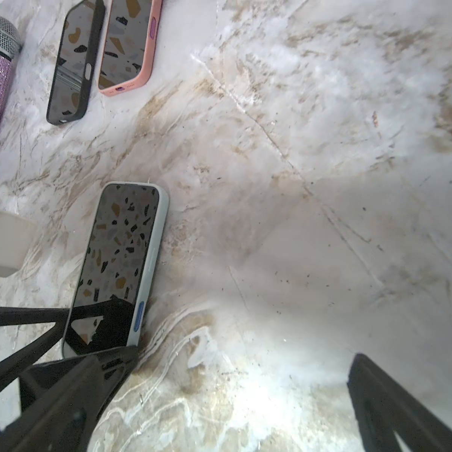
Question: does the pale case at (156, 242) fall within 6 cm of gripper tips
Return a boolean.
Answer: False

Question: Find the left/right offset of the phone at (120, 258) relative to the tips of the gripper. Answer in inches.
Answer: Looks like 3.4 in to the left.

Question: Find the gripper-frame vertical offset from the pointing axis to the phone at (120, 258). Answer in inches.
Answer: Move the gripper 1.2 in down.

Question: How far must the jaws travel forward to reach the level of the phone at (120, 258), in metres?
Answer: About 0.116 m along the axis.

